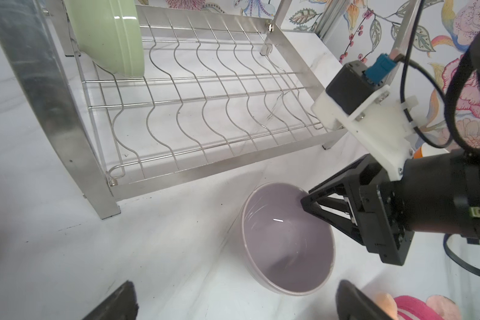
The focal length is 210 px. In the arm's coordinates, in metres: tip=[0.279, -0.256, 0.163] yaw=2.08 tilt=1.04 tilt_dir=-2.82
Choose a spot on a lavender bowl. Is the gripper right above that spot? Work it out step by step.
Lavender bowl: pixel (289, 240)
Going straight down, the gripper lands at: (192, 304)
Error right in the image ≈ 0.120 m
Error up in the image ≈ 0.070 m
Image right, in the arm's axes = (cos(yaw), sin(yaw)) = (cos(2.08), sin(2.08)) = (-0.487, 0.873)
Image up, in the arm's axes = (-sin(yaw), cos(yaw)) = (-0.873, -0.487)
Move = error right × image right + error up × image up = 0.120 × (-0.487, 0.873) + 0.070 × (-0.873, -0.487) = (-0.120, 0.071) m
Goal = tip + move = (0.279, -0.256) + (-0.120, 0.071) = (0.159, -0.185) m
Distance to move = √((-0.120)² + 0.071²) = 0.139 m
Lined up (within 0.02 m)? 0.139 ≥ 0.02, so no
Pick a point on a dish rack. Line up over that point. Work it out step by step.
Dish rack: pixel (42, 94)
Going straight down, the gripper lands at: (192, 304)
Error right in the image ≈ -0.110 m
Error up in the image ≈ 0.089 m
Image right, in the arm's axes = (cos(yaw), sin(yaw)) = (cos(2.08), sin(2.08)) = (-0.487, 0.873)
Image up, in the arm's axes = (-sin(yaw), cos(yaw)) = (-0.873, -0.487)
Move = error right × image right + error up × image up = -0.110 × (-0.487, 0.873) + 0.089 × (-0.873, -0.487) = (-0.024, -0.139) m
Goal = tip + move = (0.279, -0.256) + (-0.024, -0.139) = (0.255, -0.395) m
Distance to move = √((-0.024)² + (-0.139)²) = 0.141 m
Lined up before the move (within 0.02 m)? 0.141 ≥ 0.02, so no
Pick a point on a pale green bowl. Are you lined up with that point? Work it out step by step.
Pale green bowl: pixel (109, 34)
Going straight down, the gripper lands at: (192, 304)
Error right in the image ≈ -0.127 m
Error up in the image ≈ 0.234 m
Image right, in the arm's axes = (cos(yaw), sin(yaw)) = (cos(2.08), sin(2.08)) = (-0.487, 0.873)
Image up, in the arm's axes = (-sin(yaw), cos(yaw)) = (-0.873, -0.487)
Move = error right × image right + error up × image up = -0.127 × (-0.487, 0.873) + 0.234 × (-0.873, -0.487) = (-0.142, -0.225) m
Goal = tip + move = (0.279, -0.256) + (-0.142, -0.225) = (0.137, -0.481) m
Distance to move = √((-0.142)² + (-0.225)²) = 0.266 m
Lined up (within 0.02 m)? 0.266 ≥ 0.02, so no
